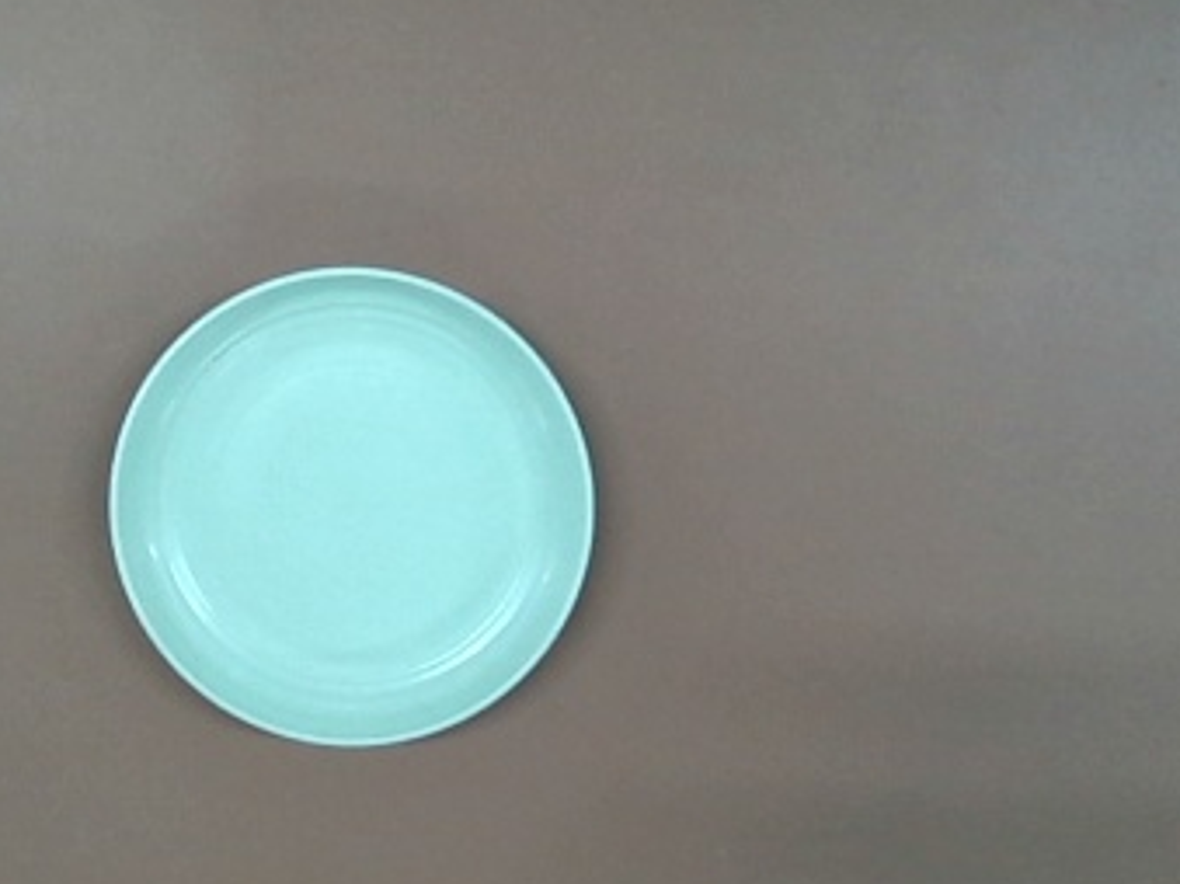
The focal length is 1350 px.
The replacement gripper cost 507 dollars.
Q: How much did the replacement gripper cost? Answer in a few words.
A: 507 dollars
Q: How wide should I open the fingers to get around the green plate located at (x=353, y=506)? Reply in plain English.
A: In reality, the green plate located at (x=353, y=506) is 201 mm wide.
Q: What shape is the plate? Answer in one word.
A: Round
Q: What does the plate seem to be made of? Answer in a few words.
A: Glazed ceramic
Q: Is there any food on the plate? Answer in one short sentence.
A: No, the plate is empty.
